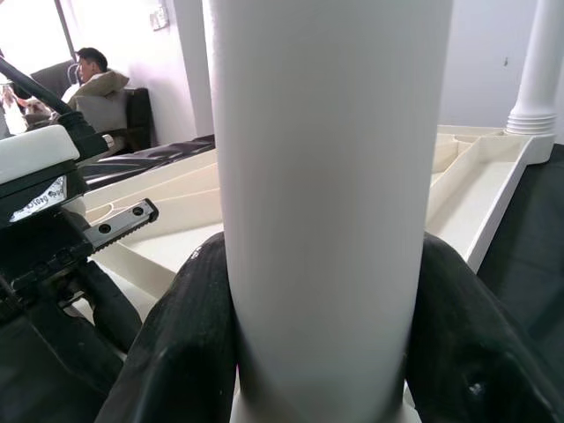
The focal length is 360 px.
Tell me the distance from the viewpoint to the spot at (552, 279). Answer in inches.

7.9 in.

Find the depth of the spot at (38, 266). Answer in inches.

5.5 in.

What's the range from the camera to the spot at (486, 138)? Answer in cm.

40.6 cm.

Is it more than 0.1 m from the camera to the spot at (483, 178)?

Yep.

